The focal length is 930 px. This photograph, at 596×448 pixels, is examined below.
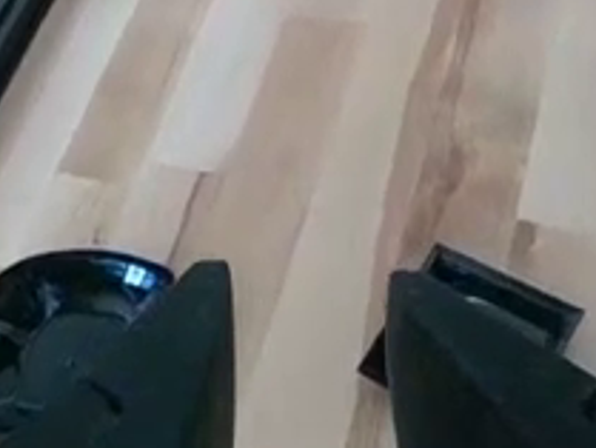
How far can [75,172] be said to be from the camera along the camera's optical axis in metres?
0.450

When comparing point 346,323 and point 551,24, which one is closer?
point 346,323

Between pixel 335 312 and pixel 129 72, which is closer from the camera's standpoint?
pixel 335 312

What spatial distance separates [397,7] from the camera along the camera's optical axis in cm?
46.0

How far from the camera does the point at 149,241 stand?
42.4 centimetres

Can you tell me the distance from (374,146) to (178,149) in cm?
9.5

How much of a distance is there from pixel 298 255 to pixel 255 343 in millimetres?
43

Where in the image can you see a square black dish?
[494,292]

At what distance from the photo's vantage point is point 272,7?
0.476m

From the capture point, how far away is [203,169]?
43.6cm

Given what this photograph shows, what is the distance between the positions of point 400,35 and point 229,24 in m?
0.091

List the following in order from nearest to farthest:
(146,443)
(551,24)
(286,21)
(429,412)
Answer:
(146,443), (429,412), (551,24), (286,21)

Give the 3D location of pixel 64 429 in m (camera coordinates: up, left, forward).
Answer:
(-0.015, 0.017, 0.068)

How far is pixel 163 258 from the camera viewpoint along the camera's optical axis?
41.7cm

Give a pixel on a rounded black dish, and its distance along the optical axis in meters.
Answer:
(27,338), 0.389 meters

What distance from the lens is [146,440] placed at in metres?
0.066

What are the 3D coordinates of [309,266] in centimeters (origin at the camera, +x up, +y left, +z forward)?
(-1.8, -0.4, 40.2)

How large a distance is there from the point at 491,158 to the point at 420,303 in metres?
0.322

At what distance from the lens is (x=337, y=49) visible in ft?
1.490
